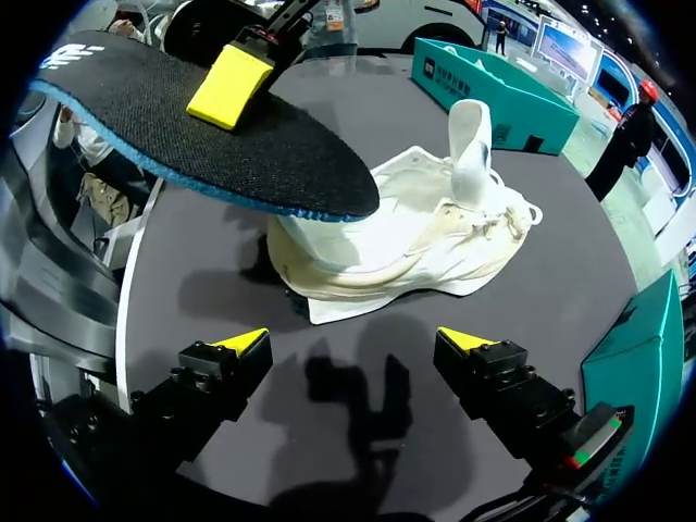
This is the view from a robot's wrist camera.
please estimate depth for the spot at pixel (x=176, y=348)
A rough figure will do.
About 7 inches

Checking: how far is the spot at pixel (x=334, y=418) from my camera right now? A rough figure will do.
About 7 inches

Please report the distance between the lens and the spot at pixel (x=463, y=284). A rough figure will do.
About 8 inches

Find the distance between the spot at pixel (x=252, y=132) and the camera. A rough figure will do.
About 3 inches

